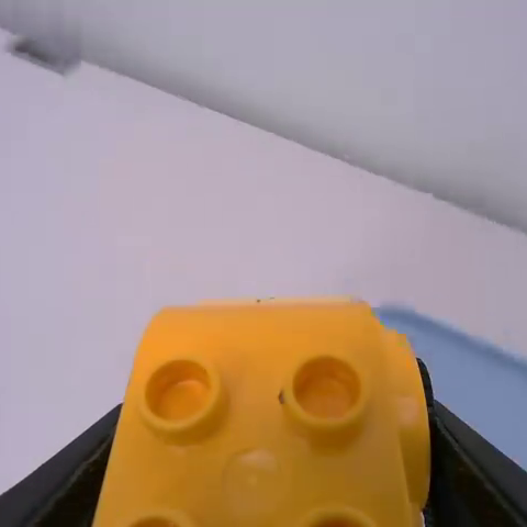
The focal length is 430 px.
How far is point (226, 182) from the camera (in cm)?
35.9
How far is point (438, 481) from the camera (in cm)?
7.5
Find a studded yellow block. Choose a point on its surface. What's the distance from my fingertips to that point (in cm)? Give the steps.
Where the fingertips would meet: at (279, 426), depth ≈ 9.5 cm
Studded yellow block: at (272, 412), depth ≈ 6.6 cm
Ahead = object depth - fingertip depth = 6.6 - 9.5 = -2.9 cm
Right of the fingertips ≈ -0.1 cm
Down from the fingertips ≈ -1.3 cm
Straight-line distance = sqrt(ahead^2 + right^2 + down^2) = sqrt((-2.9)^2 + (-0.1)^2 + (-1.3)^2) = 3.2 cm
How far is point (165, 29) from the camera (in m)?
0.397
